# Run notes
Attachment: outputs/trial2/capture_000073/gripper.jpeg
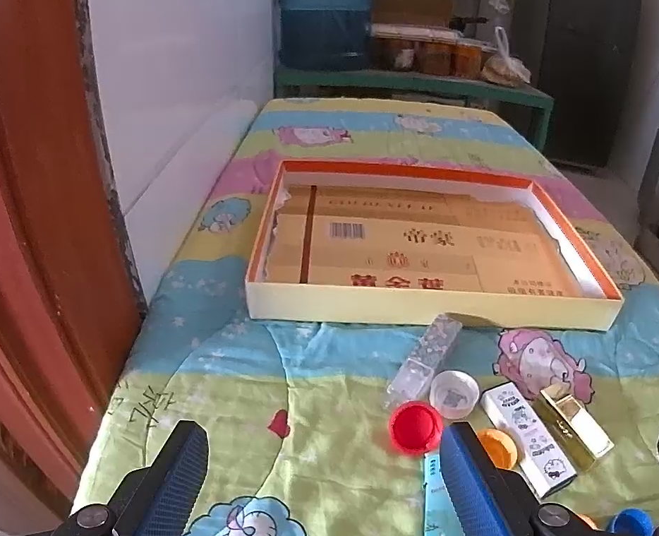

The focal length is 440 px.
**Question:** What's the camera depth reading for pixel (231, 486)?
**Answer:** about 20.4 centimetres

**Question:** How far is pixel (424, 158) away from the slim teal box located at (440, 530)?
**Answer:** about 50.8 centimetres

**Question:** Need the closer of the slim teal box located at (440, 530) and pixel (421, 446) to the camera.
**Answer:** the slim teal box located at (440, 530)

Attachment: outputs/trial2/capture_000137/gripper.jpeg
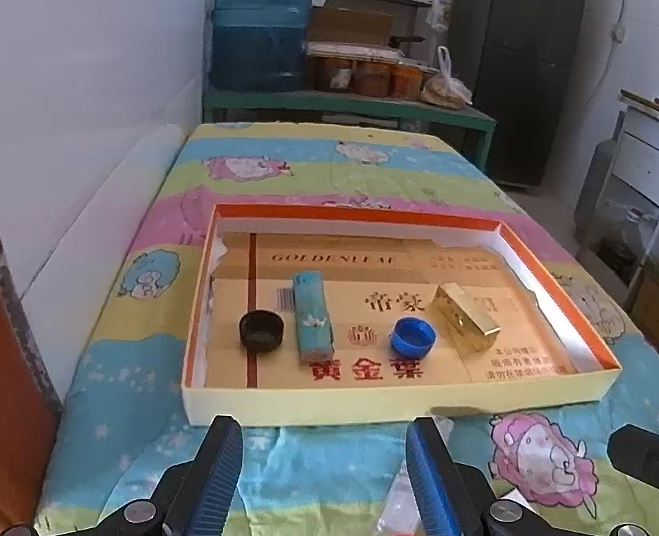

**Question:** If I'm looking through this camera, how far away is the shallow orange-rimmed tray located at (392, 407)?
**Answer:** about 23.6 centimetres

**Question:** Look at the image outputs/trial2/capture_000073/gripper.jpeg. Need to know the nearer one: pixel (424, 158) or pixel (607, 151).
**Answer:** pixel (424, 158)

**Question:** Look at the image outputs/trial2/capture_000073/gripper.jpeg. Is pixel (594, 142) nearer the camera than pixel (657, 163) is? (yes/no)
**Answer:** no

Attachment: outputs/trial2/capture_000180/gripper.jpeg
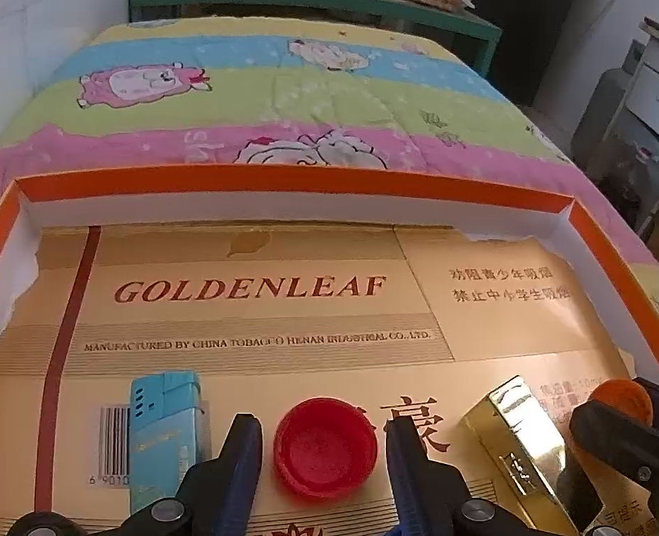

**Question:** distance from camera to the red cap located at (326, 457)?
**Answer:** about 12.1 centimetres

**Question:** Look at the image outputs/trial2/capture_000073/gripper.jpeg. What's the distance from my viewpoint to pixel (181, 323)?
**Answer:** about 30.6 centimetres

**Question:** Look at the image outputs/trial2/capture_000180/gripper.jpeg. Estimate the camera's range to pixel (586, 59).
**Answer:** about 172.6 centimetres

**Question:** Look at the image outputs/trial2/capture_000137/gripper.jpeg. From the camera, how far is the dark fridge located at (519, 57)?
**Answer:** about 189.2 centimetres

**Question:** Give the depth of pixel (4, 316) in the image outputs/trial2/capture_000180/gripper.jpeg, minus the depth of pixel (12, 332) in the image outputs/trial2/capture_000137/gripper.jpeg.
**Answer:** -3.7 centimetres

